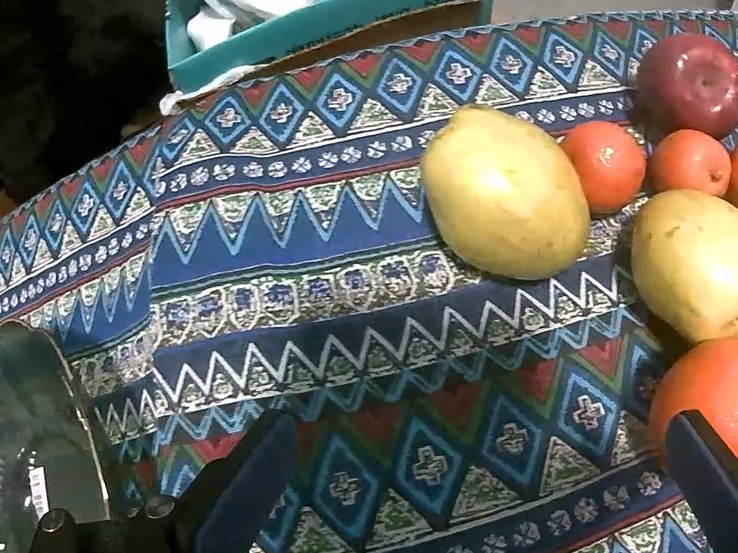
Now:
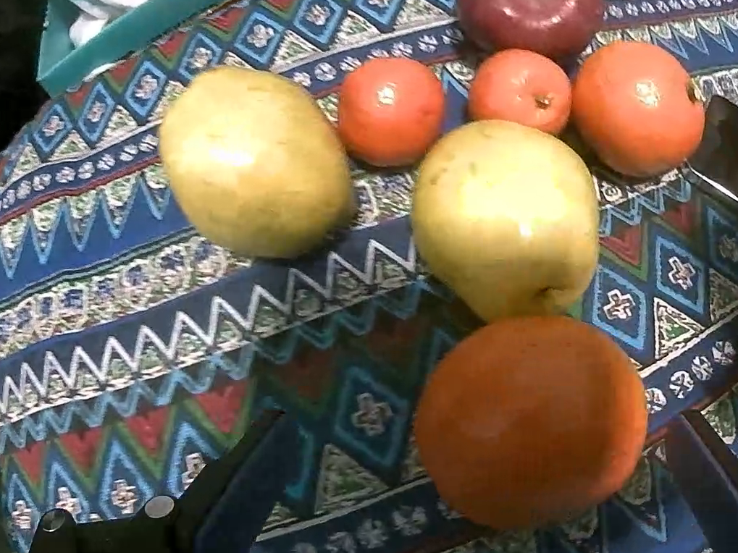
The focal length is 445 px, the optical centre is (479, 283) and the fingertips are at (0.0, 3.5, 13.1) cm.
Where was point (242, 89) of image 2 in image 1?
[522, 133]
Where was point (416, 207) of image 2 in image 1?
[640, 251]
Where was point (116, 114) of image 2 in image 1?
[308, 120]
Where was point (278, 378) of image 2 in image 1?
[508, 381]
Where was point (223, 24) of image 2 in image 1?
[419, 54]
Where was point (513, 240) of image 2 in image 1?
[727, 283]
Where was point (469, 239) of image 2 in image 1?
[698, 281]
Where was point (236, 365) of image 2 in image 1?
[469, 368]
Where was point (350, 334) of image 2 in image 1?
[570, 347]
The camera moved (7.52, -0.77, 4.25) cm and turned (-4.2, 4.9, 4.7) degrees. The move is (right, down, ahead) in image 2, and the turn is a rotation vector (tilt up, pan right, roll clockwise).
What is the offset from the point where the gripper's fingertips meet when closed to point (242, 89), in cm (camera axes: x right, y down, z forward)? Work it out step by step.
In image 1: (522, 133)
Lens distortion: too large to triangulate
Depth: about 12.2 cm
Right of the camera: about -7.9 cm
Down from the camera: about -6.4 cm
From the fingertips = (right, down, depth) - fingertips = (-7.9, -6.4, 12.2) - (0.0, 3.5, 13.1) = (-7.9, -9.9, -0.9) cm
If I closed now, would that point be between the fingertips? no
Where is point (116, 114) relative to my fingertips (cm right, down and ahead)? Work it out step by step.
In image 1: (308, 120)
Lens distortion: too large to triangulate
Depth: about 17.2 cm
Right of the camera: about -20.2 cm
Down from the camera: about -9.4 cm
From the fingertips = (right, down, depth) - fingertips = (-20.2, -9.4, 17.2) - (0.0, 3.5, 13.1) = (-20.2, -12.9, 4.1) cm
If I closed now, would that point be between the fingertips? no
